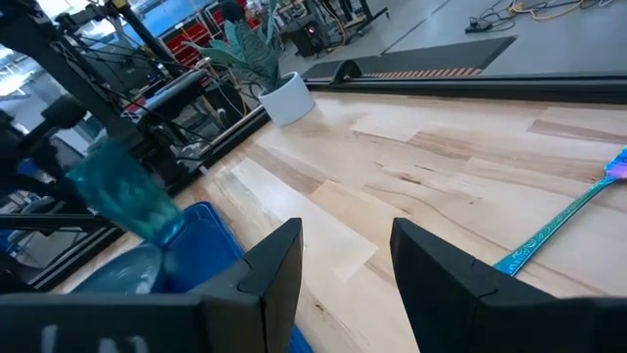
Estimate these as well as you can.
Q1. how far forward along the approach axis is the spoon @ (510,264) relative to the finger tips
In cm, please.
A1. 9 centimeters.

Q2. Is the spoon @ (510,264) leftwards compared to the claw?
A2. No.

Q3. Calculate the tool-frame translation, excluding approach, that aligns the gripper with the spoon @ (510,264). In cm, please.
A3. Right: 12 centimeters and down: 8 centimeters.

